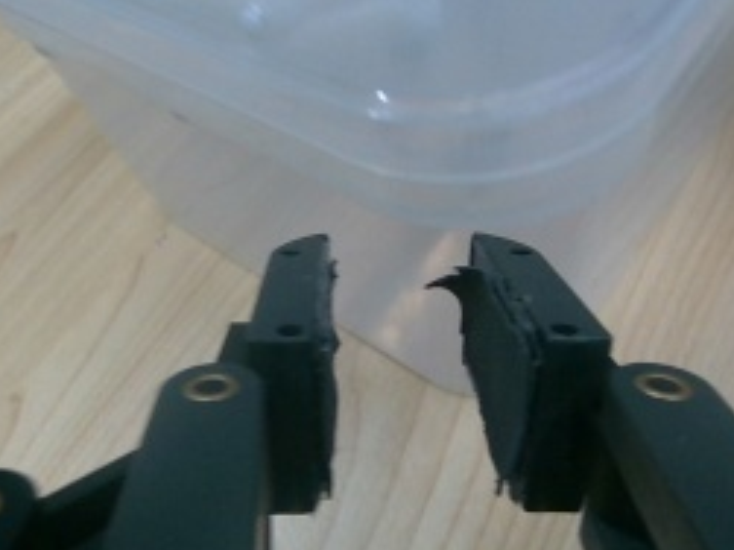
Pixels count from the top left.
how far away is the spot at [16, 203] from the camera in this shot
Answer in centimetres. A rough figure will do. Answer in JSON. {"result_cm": 27}
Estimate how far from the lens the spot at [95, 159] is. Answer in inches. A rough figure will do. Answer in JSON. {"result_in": 11}
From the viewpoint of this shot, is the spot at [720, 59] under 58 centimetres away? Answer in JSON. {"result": true}
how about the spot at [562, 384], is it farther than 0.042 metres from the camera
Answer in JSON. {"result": true}
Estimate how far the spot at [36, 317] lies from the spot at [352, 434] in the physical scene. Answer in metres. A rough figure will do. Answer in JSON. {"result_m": 0.13}
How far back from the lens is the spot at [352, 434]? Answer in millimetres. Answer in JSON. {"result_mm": 184}
